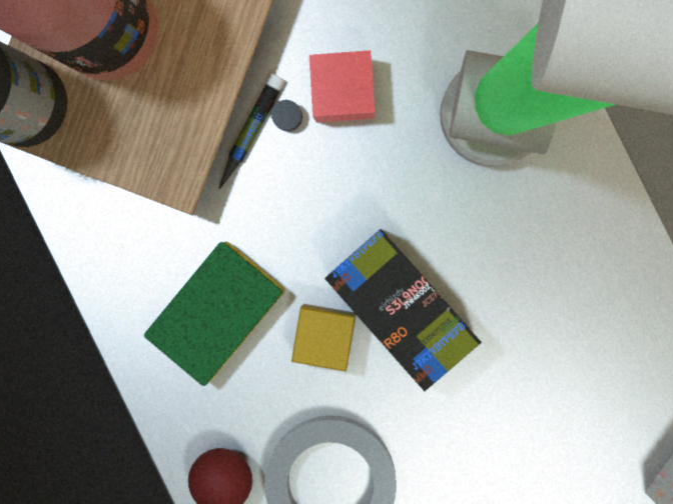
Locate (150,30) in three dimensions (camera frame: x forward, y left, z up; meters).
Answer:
(0.929, 0.152, 0.182)

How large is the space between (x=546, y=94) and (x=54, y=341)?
4.172ft

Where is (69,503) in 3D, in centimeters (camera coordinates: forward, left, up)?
(143.5, 33.9, -32.0)

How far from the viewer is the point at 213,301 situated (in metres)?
0.987

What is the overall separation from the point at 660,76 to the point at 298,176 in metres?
0.666

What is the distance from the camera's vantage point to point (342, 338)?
972 mm

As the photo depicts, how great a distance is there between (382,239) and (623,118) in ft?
3.434

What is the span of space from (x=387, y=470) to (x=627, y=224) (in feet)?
0.989

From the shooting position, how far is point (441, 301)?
0.941 m

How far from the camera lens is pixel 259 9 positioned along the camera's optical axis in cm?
95.6

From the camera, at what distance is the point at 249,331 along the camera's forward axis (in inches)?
38.87

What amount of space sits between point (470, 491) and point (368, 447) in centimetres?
10.3

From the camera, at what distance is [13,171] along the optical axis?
102.7 centimetres

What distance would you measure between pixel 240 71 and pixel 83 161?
154 millimetres

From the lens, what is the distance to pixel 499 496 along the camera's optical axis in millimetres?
1018

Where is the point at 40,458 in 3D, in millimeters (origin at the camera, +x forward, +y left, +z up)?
(1412, 370, -259)

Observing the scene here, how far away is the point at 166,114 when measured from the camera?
37.81 inches

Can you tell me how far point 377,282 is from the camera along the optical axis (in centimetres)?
94.2
